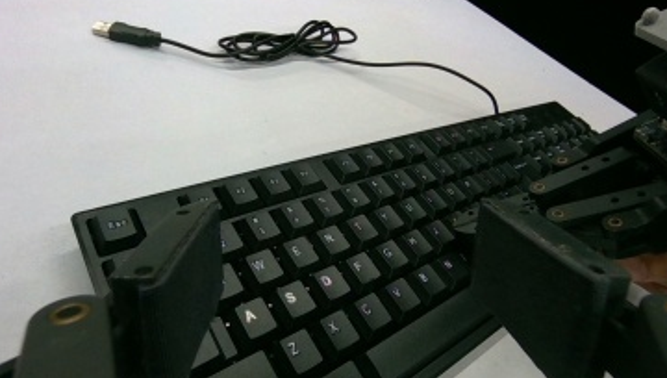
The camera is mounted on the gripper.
Prompt: Give me the depth of point 228,45. Answer in inches.
Response: 12 in

Prompt: Which is farther from the spot the photo was taken from, point 530,152 or the letter keys seen at 358,230?
Response: Point 530,152

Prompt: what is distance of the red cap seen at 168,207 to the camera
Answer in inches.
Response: Not in the image

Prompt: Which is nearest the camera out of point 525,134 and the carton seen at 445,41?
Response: Not visible

